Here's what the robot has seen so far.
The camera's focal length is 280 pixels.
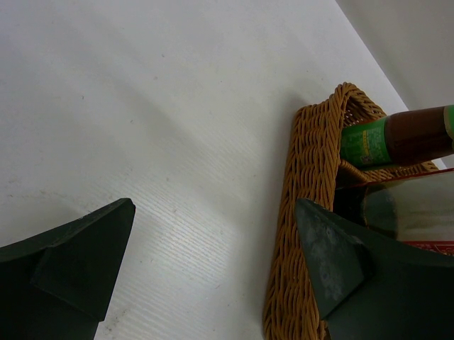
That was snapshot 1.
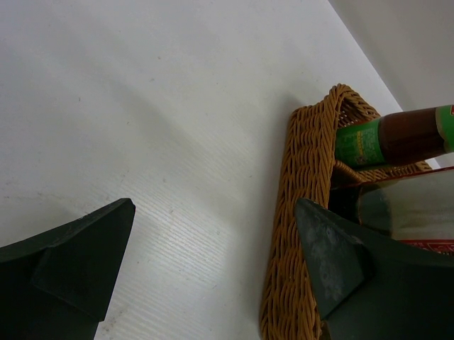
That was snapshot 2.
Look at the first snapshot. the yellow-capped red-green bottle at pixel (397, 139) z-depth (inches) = 9.9
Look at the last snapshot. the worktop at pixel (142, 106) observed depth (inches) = 8.9
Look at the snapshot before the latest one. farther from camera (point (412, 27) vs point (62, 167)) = point (412, 27)
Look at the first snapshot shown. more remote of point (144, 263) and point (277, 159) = point (277, 159)
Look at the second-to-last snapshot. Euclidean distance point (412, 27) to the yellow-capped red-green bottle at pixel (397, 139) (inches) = 14.0
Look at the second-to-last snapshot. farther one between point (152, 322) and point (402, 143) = point (402, 143)
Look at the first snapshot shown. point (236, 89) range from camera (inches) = 11.2
